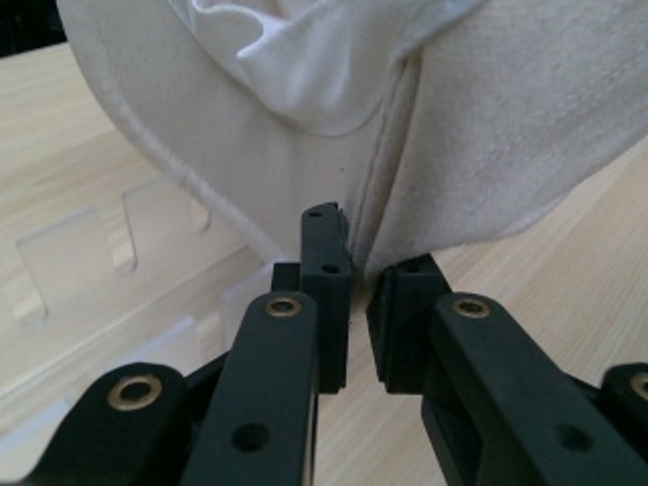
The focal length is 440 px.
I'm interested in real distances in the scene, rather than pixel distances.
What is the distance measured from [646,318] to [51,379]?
293mm

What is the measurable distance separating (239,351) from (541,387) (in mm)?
42

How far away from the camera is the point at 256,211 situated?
167mm

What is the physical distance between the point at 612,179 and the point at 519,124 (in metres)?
0.297

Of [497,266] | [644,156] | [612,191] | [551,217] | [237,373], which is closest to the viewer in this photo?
[237,373]

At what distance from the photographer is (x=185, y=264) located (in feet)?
0.738

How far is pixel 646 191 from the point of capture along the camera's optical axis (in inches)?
12.21

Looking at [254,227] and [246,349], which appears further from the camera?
[254,227]

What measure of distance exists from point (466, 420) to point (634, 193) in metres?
0.307

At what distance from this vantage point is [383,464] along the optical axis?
17.6 cm

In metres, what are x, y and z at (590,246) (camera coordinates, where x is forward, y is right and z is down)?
(0.268, 0.163, 0.002)

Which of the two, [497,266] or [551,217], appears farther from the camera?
[551,217]

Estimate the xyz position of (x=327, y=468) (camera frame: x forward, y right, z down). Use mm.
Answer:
(173, 1, 89)

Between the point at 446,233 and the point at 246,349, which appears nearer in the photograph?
the point at 246,349

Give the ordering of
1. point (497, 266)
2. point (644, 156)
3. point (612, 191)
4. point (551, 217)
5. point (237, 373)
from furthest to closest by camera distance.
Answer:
point (644, 156)
point (612, 191)
point (551, 217)
point (497, 266)
point (237, 373)

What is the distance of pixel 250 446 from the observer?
0.052m

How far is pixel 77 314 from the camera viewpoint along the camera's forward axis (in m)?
0.195

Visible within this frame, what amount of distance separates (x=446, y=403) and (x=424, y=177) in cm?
4.1

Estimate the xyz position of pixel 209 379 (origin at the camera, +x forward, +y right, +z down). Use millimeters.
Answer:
(70, -18, 22)

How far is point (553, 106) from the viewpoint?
7.6cm

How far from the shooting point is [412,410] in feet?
0.629

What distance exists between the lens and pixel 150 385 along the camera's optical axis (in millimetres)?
61

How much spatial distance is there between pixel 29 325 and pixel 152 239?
6.7 centimetres
